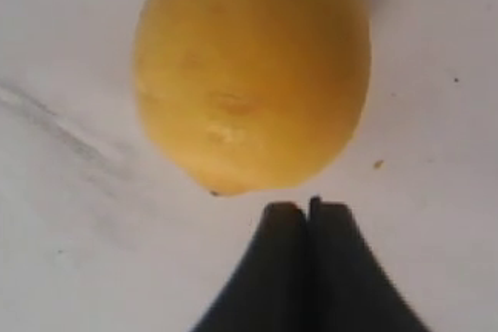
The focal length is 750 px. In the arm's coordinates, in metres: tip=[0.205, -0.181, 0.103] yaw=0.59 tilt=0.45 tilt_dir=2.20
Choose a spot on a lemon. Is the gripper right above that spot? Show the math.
Lemon: at (254, 62)
Going straight down, the gripper lands at: (308, 200)
Gap right in the image ≈ -0.011 m
Gap up in the image ≈ 0.034 m
Image right, in the arm's axes = (cos(yaw), sin(yaw)) = (cos(0.59), sin(0.59)) = (0.831, 0.556)
Image up, in the arm's axes = (-sin(yaw), cos(yaw)) = (-0.556, 0.831)
Move = gap right × image right + gap up × image up = -0.011 × (0.831, 0.556) + 0.034 × (-0.556, 0.831) = (-0.028, 0.022) m
New position = tip + move = (0.205, -0.181) + (-0.028, 0.022) = (0.177, -0.159) m
Length of the move = √((-0.028)² + 0.022²) = 0.036 m
Lined up (within 0.02 m)? 0.036 ≥ 0.02, so no
